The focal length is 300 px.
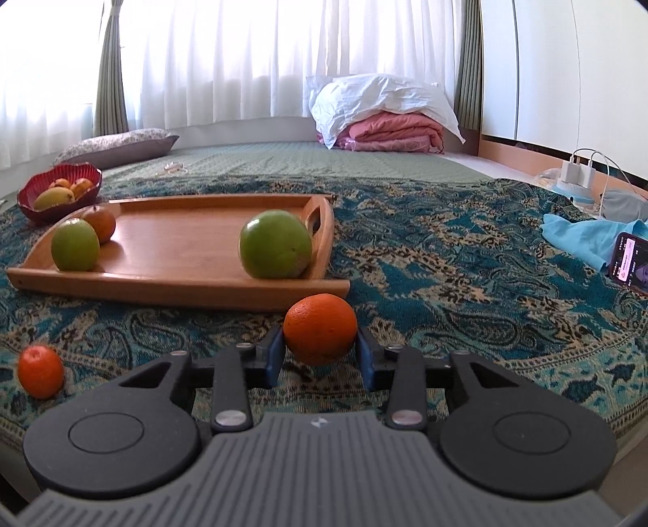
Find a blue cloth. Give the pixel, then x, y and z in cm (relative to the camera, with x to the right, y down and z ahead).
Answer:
(579, 239), at (35.2, -2.5, 29.9)

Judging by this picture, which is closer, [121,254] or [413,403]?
[413,403]

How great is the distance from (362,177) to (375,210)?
0.296m

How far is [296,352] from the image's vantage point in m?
0.125

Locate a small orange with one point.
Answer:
(320, 329)

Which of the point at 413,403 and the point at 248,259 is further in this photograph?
the point at 248,259

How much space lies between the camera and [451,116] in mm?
1308

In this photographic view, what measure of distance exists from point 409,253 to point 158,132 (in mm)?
1425

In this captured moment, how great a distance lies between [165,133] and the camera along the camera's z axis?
49.24 inches

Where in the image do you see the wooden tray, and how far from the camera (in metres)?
[170,284], 0.203 metres

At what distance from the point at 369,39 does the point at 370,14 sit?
0.554 feet

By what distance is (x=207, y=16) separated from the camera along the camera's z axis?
1252 mm

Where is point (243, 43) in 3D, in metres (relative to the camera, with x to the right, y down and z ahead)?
(-0.445, -1.222, 1.362)

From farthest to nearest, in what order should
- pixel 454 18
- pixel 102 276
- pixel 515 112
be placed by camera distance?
pixel 454 18 > pixel 515 112 > pixel 102 276

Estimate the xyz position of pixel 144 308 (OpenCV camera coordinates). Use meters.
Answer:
(-0.142, 0.040, 0.210)

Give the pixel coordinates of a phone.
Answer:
(630, 268)

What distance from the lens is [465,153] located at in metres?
1.542

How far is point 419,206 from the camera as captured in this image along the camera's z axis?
1.506 ft

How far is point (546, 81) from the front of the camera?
808mm

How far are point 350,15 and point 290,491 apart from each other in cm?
192.8

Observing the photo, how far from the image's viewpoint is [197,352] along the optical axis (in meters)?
0.172
